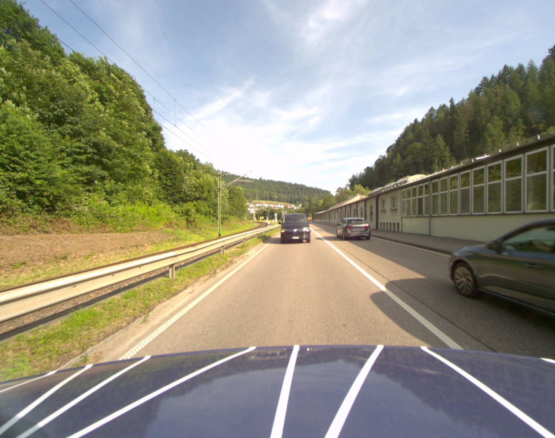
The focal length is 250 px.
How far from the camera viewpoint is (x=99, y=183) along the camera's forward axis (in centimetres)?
2247

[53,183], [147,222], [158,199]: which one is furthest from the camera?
[158,199]

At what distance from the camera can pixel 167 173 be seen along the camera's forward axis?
44.3m

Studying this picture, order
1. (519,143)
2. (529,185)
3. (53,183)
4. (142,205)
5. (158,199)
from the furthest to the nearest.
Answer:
(158,199) → (142,205) → (53,183) → (519,143) → (529,185)

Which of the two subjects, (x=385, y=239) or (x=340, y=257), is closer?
(x=340, y=257)

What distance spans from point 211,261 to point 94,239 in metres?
11.6

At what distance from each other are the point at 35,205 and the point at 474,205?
2407 centimetres

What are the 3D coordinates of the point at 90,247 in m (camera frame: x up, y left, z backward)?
(-1.63, 10.41, -14.83)

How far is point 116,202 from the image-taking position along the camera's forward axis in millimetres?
22670

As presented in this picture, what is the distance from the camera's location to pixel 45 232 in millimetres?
15280

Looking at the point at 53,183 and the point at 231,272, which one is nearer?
the point at 231,272

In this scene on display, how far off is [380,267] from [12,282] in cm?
1265

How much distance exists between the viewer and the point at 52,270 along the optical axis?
443 inches

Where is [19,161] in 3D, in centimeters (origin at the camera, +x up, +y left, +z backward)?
(302, 1343, -1426)

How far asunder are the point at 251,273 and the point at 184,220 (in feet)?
94.9

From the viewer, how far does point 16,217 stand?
582 inches

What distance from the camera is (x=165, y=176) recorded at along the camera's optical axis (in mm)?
44253

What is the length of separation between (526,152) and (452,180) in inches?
236

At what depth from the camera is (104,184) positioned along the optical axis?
23616 mm

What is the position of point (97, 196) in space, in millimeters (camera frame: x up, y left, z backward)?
(1798, 14702, -21758)

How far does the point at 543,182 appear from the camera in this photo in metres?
8.93

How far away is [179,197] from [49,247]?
3278 cm
